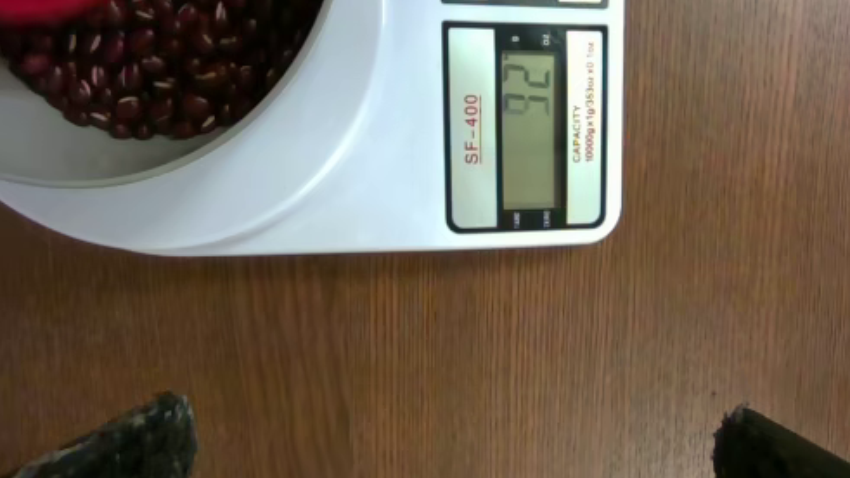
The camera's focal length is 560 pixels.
Horizontal and vertical move so the jaws point at the scale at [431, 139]?
Answer:
Left: 1.0cm, then up: 2.0cm.
Is the display at [530, 193] left or right of the gripper, and by how much?
Answer:
Right: 2.3cm.
Is the display at [530, 193] beyond where the jaws end up after a 6cm advance along their pointing direction? Yes or no?
Answer:
Yes.
how much further forward from the fingertips to the scale
Answer:
10.9cm.
